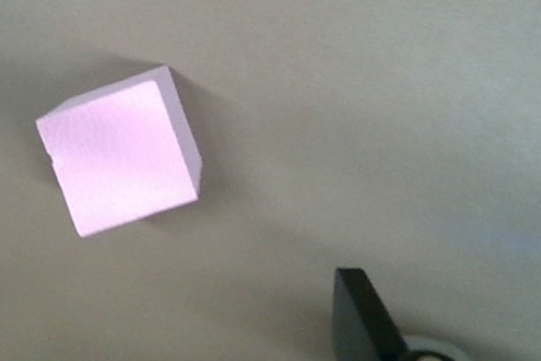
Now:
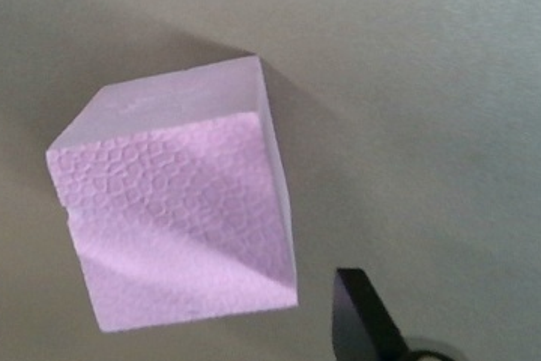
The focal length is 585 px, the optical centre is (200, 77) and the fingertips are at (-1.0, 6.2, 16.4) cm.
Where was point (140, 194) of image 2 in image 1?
[95, 140]
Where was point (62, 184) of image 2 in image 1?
[47, 139]
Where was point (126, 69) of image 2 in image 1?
[84, 85]
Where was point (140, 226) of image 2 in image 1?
[96, 159]
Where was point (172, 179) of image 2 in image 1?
[113, 129]
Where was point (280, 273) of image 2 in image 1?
[183, 179]
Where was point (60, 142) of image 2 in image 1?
[44, 116]
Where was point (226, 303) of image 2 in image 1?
[153, 202]
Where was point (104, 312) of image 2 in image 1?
[80, 220]
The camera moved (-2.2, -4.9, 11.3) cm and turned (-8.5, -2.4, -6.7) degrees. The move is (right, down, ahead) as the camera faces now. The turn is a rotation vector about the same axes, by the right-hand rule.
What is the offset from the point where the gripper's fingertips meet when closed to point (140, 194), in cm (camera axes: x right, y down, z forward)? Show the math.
Same point in image 1: (95, 140)
Lens distortion: small
With the camera's turn undone = (95, 140) rotated by (8.5, 2.4, 6.7) degrees = (119, 42)
Parallax in y = 42 − 194 = -152 px
Pixels from centre = 42 − 77 = -35 px
Depth = (focal length × move down − pixels from centre × move ahead) / parallax = (585 × (-4.9) − (-35) × 11.3) / (-152) = (-2866.5 − (-395.5)) / (-152) = -2471 / (-152) = 16.3 cm
Right of the camera = (x − centre x) × depth / focal length = (140 − 200) × 16.3 / 585 = -1.7 cm
Down from the camera = (y − centre y) × depth / focal length = (194 − 77) × 16.3 / 585 = 3.3 cm
Offset = (right, down, depth) − fingertips = (-1.7, 3.3, 16.3) − (-1.0, 6.2, 16.4) = (-0.7, -2.9, -0.1) cm
If I closed now, would that point be between the fingertips? no
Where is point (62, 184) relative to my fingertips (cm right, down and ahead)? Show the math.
Same point in image 1: (47, 139)
Lens distortion: small
With the camera's turn undone = (47, 139) rotated by (8.5, 2.4, 6.7) degrees = (72, 35)
Parallax in y = 35 − 184 = -149 px
Pixels from centre = 35 − 77 = -42 px
Depth = (focal length × move down − pixels from centre × move ahead) / parallax = (585 × (-4.9) − (-42) × 11.3) / (-149) = (-2866.5 − (-474.6)) / (-149) = -2391.9 / (-149) = 16.1 cm
Right of the camera = (x − centre x) × depth / focal length = (62 − 200) × 16.1 / 585 = -3.8 cm
Down from the camera = (y − centre y) × depth / focal length = (184 − 77) × 16.1 / 585 = 2.9 cm
Offset = (right, down, depth) − fingertips = (-3.8, 2.9, 16.1) − (-1.0, 6.2, 16.4) = (-2.8, -3.3, -0.3) cm
If I closed now, would that point be between the fingertips? no
